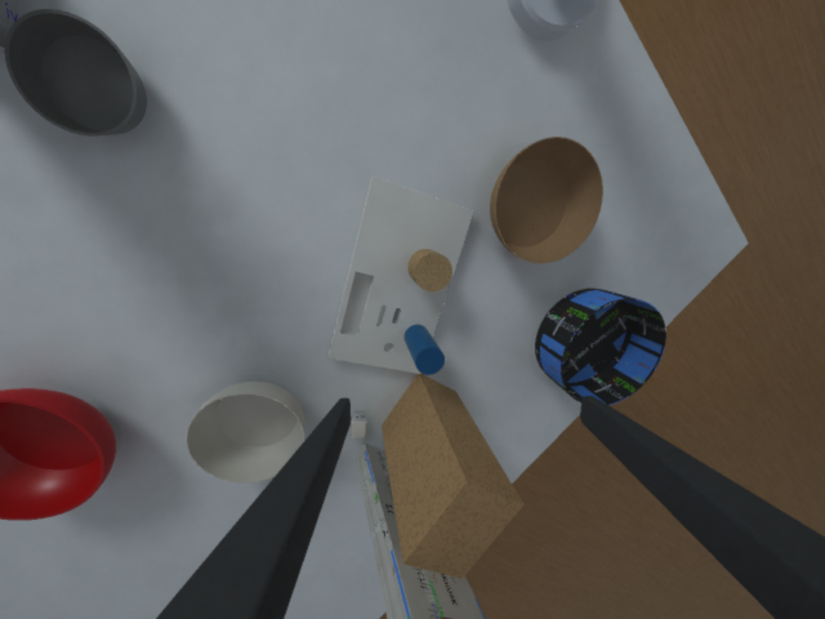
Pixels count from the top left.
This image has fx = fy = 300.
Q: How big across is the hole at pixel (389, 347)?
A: 1.2 centimetres
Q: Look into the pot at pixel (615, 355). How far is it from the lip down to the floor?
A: 5.2 centimetres
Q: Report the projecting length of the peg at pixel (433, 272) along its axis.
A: 3.4 centimetres
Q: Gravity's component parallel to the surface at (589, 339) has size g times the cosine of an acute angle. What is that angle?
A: 90°
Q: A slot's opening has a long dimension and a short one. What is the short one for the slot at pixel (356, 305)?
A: 2.0 centimetres
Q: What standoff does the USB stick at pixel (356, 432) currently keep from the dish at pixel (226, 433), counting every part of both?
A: 5.4 centimetres
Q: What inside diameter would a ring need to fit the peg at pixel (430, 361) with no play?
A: 2.9 centimetres
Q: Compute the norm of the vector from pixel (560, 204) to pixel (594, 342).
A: 19.3 centimetres
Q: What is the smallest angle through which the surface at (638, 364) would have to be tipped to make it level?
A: 89°
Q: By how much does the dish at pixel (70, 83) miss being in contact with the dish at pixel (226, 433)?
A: 22.9 centimetres
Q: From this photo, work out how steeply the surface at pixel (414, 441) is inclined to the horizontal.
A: 90°
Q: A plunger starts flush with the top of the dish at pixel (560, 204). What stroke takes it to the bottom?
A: 3.7 centimetres
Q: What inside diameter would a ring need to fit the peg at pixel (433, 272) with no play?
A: 3.8 centimetres
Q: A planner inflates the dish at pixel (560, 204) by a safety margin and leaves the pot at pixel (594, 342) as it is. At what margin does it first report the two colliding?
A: 6.7 centimetres
